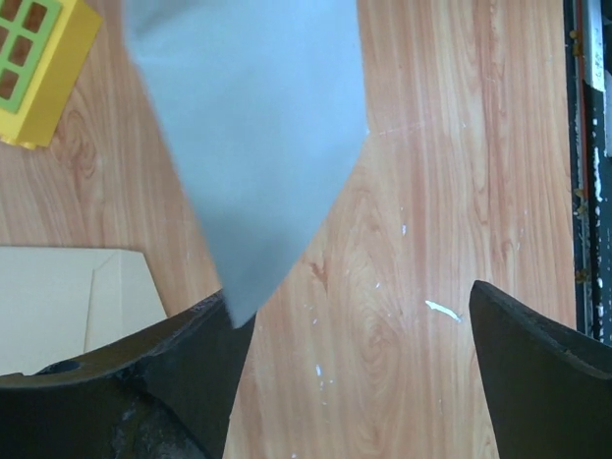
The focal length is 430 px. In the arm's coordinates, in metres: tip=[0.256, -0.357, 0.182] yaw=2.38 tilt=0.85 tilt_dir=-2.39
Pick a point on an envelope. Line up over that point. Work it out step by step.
Envelope: at (50, 302)
Going straight down, the gripper lands at: (346, 252)
Offset right in the image ≈ -0.209 m
Offset up in the image ≈ -0.036 m
Image right, in the arm's axes = (cos(yaw), sin(yaw)) = (cos(2.38), sin(2.38)) = (-0.724, 0.690)
Image up, in the arm's axes = (-sin(yaw), cos(yaw)) = (-0.690, -0.724)
Move = offset right × image right + offset up × image up = -0.209 × (-0.724, 0.690) + (-0.036) × (-0.690, -0.724) = (0.176, -0.118) m
Goal = tip + move = (0.256, -0.357) + (0.176, -0.118) = (0.432, -0.475) m
Length of the move = √(0.176² + (-0.118)²) = 0.212 m
Lined up already (within 0.02 m)? 0.212 ≥ 0.02, so no
